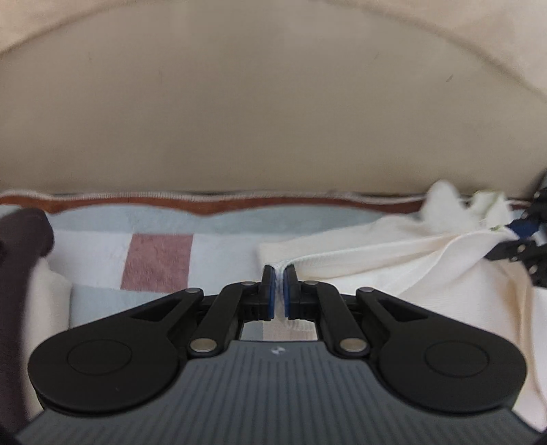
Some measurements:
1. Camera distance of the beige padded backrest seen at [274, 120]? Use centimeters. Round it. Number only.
23
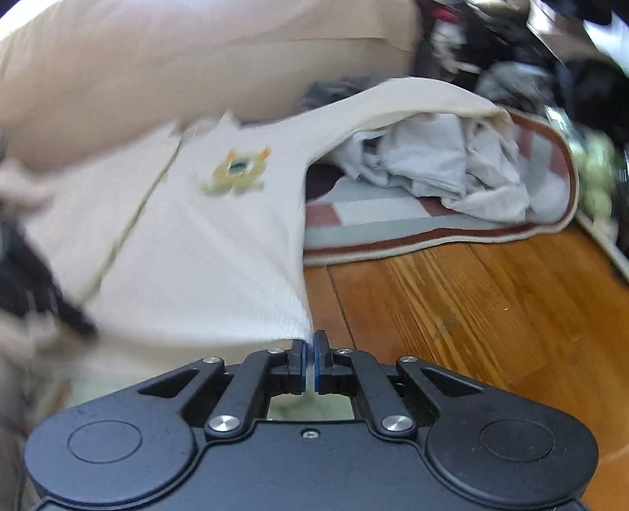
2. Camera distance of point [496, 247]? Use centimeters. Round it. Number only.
37
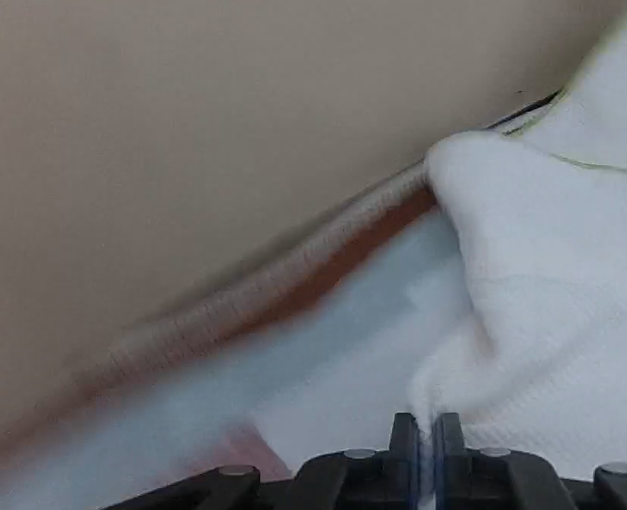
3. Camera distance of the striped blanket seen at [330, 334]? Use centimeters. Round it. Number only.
19
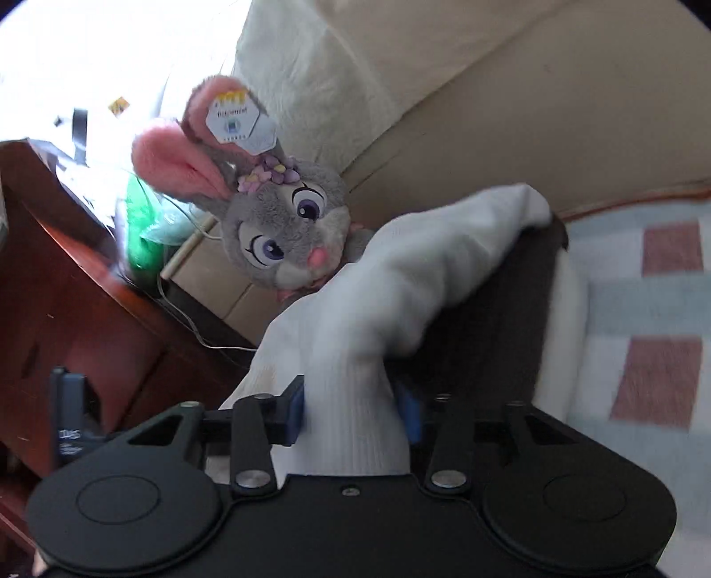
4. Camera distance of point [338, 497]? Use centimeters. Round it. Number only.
5
